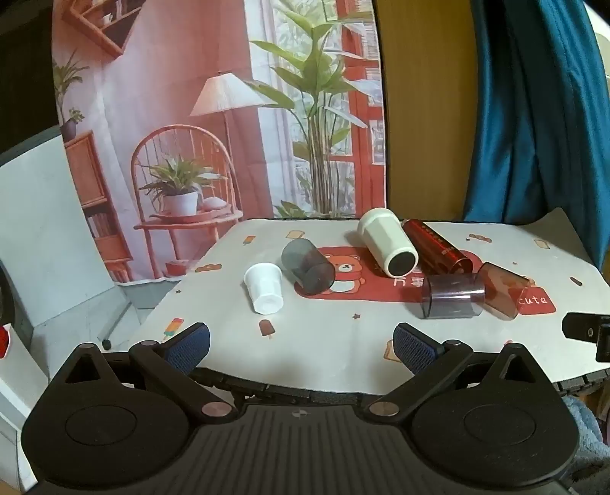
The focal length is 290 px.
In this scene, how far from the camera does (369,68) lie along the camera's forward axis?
2.306ft

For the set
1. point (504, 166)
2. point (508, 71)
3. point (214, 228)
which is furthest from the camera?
point (214, 228)

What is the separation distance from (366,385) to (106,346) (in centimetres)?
126.8

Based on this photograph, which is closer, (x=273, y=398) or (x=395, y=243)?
(x=273, y=398)

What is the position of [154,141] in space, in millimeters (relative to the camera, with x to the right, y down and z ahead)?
(-513, -409, 841)

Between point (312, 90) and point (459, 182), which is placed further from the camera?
point (312, 90)

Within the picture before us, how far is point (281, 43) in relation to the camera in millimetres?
667

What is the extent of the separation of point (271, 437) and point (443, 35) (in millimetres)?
834

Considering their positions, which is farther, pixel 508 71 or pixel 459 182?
pixel 459 182

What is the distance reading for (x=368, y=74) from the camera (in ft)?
2.340

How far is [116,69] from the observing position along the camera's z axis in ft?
2.227

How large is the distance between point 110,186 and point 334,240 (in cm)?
91.9

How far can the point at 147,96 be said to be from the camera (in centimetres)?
74.8

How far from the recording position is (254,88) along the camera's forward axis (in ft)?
2.458

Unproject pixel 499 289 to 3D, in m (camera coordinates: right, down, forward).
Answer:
(0.311, 0.049, 0.370)

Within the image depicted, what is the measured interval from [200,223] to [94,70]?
77.3cm

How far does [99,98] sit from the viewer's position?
73.0cm

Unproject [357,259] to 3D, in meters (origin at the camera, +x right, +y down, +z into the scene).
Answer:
(0.114, 0.001, 0.575)

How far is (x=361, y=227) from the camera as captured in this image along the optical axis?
22.46 inches

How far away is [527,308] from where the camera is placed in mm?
377

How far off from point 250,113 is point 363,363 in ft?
2.537

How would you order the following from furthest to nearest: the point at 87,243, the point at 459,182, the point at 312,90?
the point at 87,243 → the point at 312,90 → the point at 459,182

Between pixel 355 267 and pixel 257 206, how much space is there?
20.98 inches
